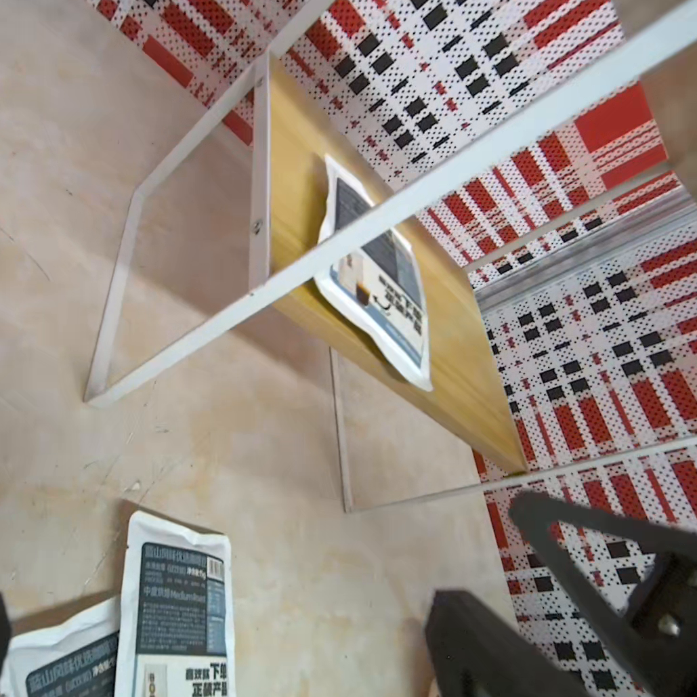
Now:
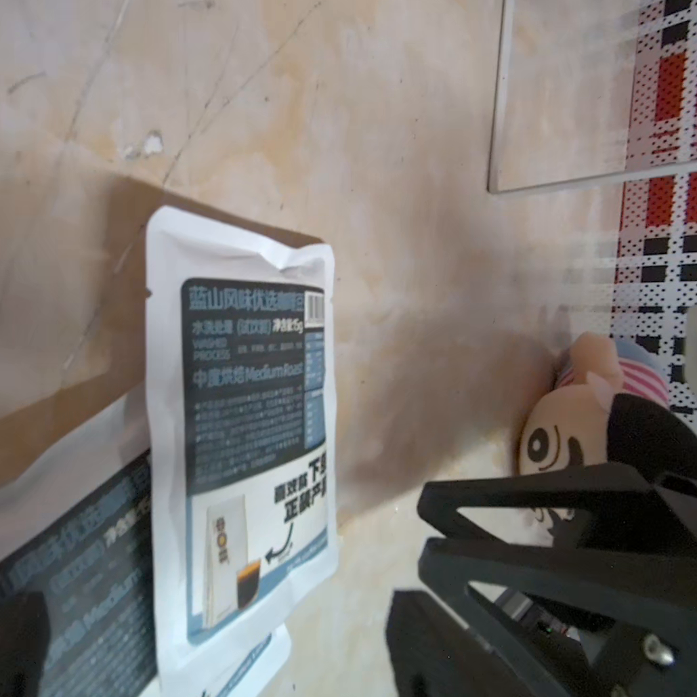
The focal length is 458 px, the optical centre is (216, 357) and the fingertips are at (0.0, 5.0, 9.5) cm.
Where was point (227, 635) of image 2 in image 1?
out of view
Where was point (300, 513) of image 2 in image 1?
out of view
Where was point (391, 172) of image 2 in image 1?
[268, 499]
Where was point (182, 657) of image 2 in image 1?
out of view
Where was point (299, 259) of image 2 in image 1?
[206, 541]
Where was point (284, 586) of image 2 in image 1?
out of view
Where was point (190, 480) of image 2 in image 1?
[137, 645]
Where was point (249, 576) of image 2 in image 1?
out of view
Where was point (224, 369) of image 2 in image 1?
[159, 588]
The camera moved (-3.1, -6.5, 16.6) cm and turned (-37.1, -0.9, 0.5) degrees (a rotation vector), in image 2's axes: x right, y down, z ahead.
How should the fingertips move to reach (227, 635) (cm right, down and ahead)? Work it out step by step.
Match in image 1: out of view, so can't triangulate
Depth ~ 13.8 cm
Right of the camera ~ 0.3 cm
Down from the camera ~ 7.8 cm
Offset = (right, down, depth) - fingertips = (0.3, 7.8, 13.8) - (0.0, 5.0, 9.5) = (0.3, 2.8, 4.3) cm
Between the fingers? no
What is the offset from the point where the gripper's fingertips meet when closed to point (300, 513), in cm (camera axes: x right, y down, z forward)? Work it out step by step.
Match in image 1: out of view, so can't triangulate
Depth ~ 16.0 cm
Right of the camera ~ 2.9 cm
Down from the camera ~ 5.1 cm
Offset = (right, down, depth) - fingertips = (2.9, 5.1, 16.0) - (0.0, 5.0, 9.5) = (2.9, 0.1, 6.5) cm
Between the fingers? no
